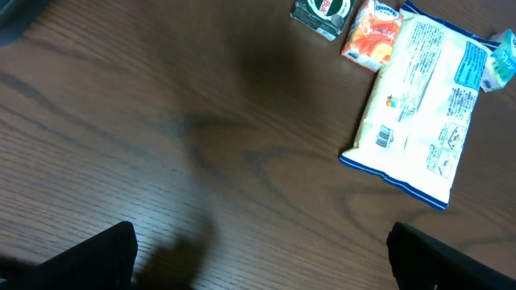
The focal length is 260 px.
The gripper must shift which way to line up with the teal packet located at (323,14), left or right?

right

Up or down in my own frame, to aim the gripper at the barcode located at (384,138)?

down

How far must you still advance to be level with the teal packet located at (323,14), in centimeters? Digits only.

25.5

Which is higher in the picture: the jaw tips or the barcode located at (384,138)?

the barcode located at (384,138)

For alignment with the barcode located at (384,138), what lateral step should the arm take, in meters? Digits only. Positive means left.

-0.141

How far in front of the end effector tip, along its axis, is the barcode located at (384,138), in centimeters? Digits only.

19.8

